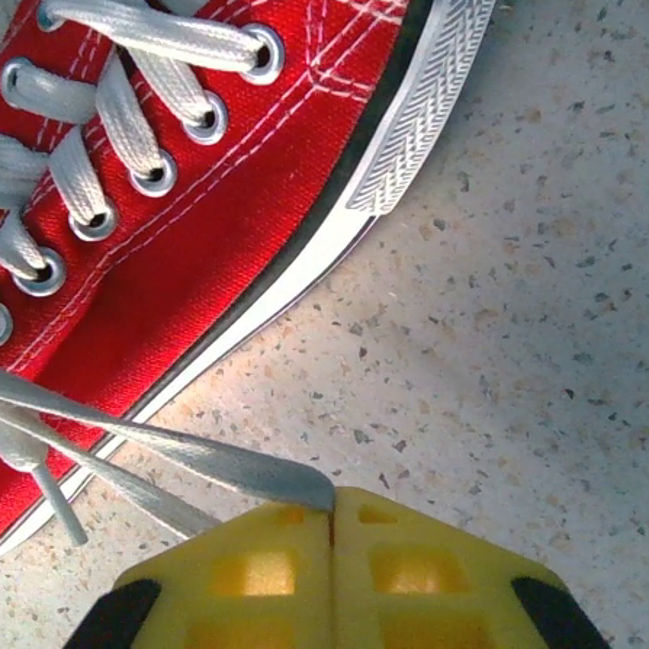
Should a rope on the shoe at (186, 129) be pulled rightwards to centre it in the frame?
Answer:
Yes
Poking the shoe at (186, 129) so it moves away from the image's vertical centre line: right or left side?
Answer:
Right
